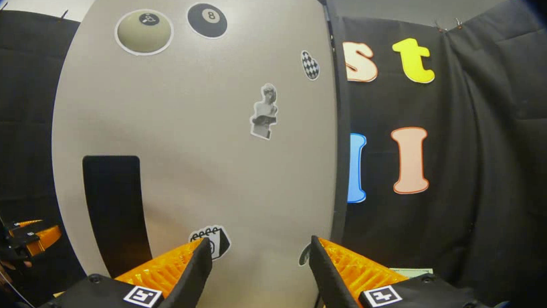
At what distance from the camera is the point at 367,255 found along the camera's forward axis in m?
0.774

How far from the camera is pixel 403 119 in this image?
0.765 meters

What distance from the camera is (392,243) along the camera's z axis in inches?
29.30

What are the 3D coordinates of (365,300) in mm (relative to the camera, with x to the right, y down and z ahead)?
(40, 70, 64)

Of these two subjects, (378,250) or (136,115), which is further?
(378,250)

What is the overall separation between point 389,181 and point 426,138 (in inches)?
10.57

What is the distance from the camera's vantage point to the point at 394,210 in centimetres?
75.3

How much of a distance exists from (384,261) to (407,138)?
0.611 m

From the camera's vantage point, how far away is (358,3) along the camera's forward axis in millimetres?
817

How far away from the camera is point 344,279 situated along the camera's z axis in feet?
0.293

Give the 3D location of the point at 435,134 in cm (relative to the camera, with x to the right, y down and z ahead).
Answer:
(69.0, -8.8, 71.7)

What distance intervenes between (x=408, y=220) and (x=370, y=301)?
0.888 meters

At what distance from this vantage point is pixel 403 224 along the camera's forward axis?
73.6cm

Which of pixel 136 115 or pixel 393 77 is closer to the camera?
pixel 136 115

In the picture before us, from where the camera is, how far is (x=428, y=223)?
0.697 metres

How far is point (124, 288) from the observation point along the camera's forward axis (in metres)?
0.058

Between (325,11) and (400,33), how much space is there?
0.806 m

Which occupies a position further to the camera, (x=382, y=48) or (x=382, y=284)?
(x=382, y=48)

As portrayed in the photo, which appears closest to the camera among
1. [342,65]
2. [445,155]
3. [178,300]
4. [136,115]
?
[178,300]

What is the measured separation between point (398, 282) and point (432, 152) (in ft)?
2.924

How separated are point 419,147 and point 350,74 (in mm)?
453

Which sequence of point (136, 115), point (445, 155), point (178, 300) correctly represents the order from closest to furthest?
point (178, 300) < point (136, 115) < point (445, 155)

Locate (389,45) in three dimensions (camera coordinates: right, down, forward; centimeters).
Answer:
(56.1, -57.5, 78.9)
